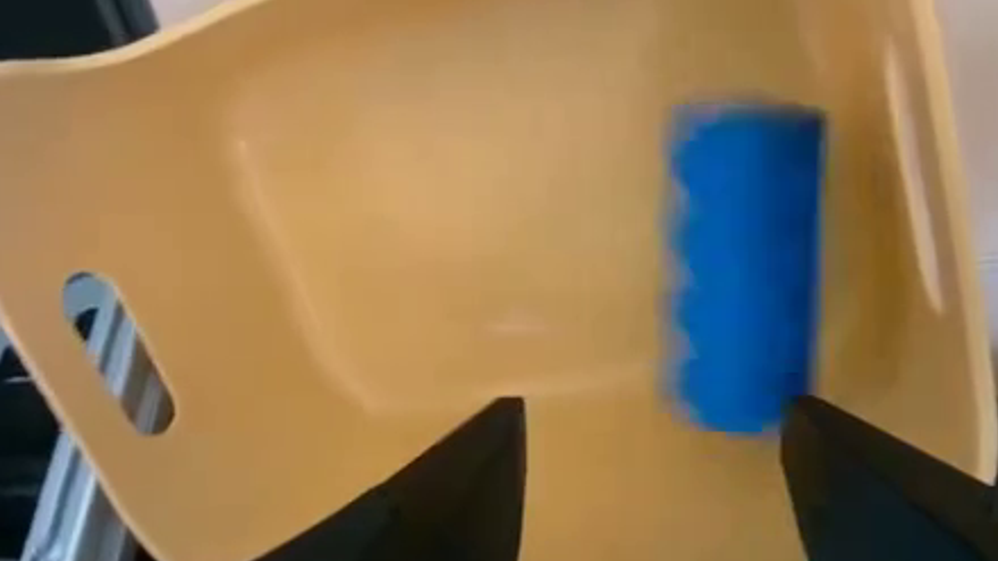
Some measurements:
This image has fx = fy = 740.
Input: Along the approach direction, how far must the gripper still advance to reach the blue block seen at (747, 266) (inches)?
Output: 2.0 in
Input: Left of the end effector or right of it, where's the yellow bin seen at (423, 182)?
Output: left
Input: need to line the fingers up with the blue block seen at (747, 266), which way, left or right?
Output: right
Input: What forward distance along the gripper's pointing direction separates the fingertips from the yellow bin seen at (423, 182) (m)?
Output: 0.114 m
